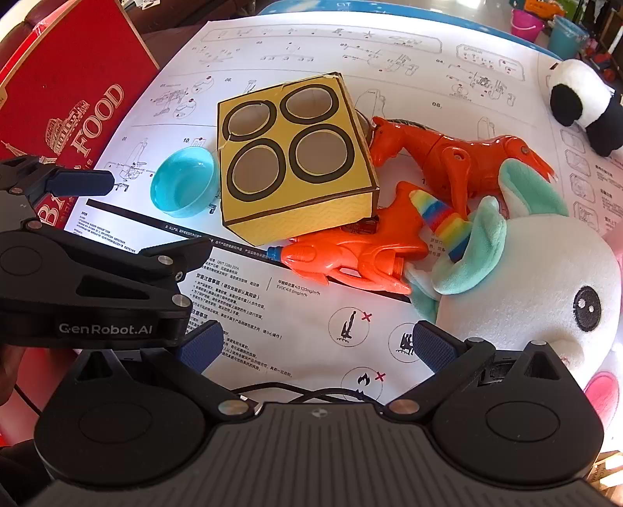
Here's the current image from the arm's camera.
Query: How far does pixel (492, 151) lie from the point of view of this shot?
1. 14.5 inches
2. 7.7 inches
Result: 2
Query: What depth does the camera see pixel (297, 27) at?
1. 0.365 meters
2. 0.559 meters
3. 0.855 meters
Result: 1
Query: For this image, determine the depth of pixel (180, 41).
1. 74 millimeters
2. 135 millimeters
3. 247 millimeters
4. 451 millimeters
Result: 4
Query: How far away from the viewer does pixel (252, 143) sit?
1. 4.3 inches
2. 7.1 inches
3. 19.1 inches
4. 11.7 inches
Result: 2
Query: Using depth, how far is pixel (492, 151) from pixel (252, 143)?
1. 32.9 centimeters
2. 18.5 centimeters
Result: 2
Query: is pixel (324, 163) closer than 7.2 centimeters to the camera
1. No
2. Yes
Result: 1
